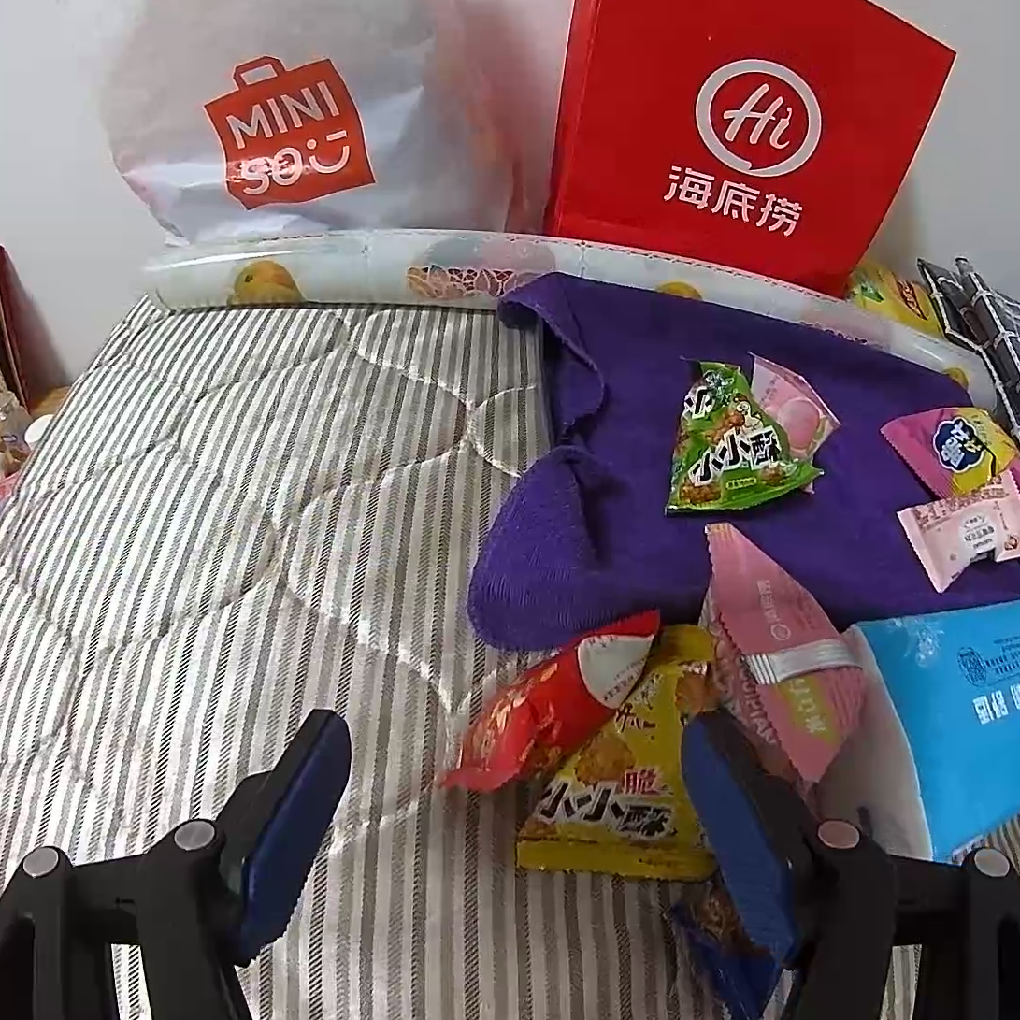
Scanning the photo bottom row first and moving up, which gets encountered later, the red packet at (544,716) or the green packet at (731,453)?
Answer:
The green packet.
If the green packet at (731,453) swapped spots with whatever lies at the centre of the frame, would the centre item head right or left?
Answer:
Right.
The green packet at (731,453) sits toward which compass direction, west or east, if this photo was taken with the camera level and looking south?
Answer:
West.
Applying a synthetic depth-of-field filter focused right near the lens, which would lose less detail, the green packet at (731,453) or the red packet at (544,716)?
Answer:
The red packet.
